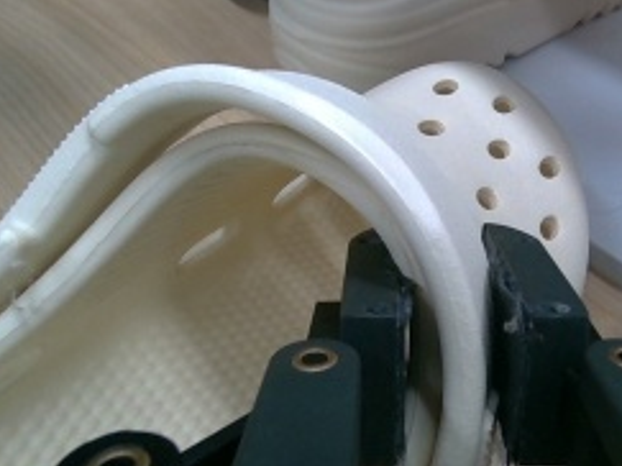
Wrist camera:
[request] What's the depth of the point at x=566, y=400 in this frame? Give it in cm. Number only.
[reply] 7.2
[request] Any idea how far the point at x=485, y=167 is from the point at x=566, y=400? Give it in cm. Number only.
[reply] 10.2
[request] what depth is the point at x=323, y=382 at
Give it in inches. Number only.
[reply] 2.6
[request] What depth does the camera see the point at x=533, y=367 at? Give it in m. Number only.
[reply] 0.072
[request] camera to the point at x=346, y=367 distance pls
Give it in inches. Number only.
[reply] 2.7
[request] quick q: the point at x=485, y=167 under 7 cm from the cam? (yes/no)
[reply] No
